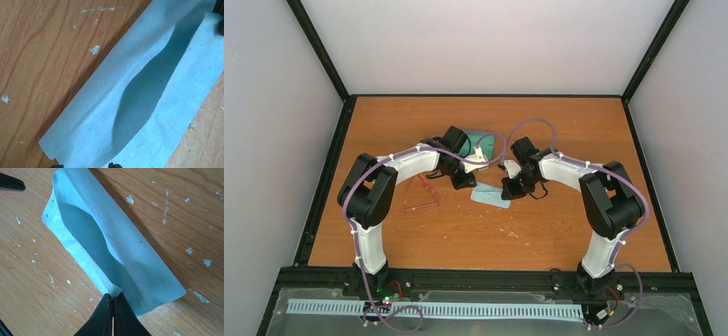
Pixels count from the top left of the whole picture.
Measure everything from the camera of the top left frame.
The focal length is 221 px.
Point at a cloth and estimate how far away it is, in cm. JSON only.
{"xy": [146, 92], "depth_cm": 12.4}
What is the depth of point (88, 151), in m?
0.12
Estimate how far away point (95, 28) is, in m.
0.13
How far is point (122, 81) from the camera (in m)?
0.12
